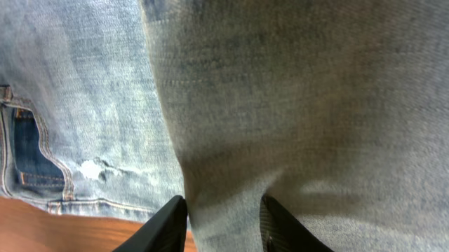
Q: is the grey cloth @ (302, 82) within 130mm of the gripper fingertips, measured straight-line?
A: Yes
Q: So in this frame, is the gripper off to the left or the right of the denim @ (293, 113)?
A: left
